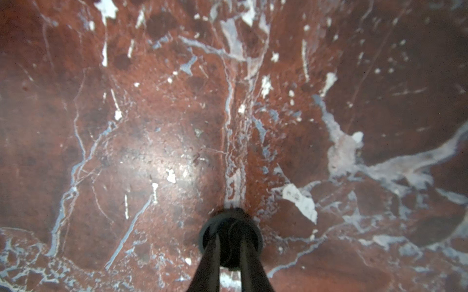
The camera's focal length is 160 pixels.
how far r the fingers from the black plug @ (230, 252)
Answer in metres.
0.006 m
